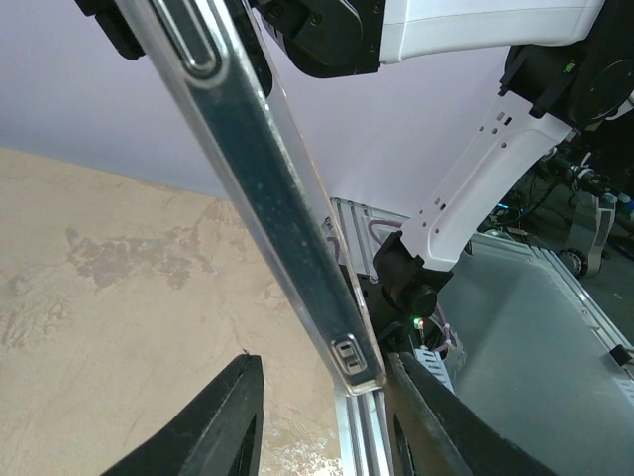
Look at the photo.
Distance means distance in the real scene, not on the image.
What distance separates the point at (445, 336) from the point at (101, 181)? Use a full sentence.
A string stretched from the point at (445, 336) to the point at (101, 181) would measure 57.9 centimeters.
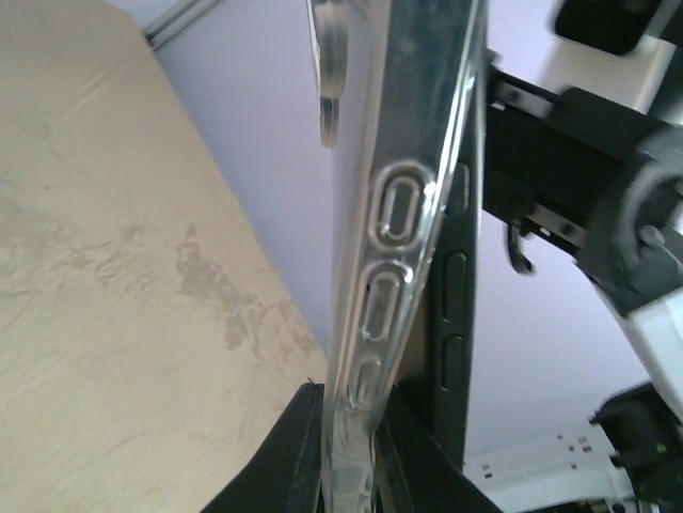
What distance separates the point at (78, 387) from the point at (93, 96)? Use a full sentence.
A string stretched from the point at (78, 387) to the point at (93, 96) would measure 34.7 centimeters.
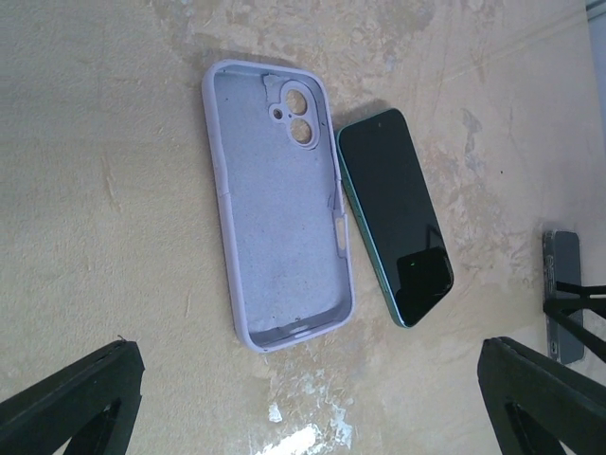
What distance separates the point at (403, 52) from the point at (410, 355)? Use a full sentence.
A string stretched from the point at (403, 52) to the point at (410, 355) would measure 23.2 centimeters.
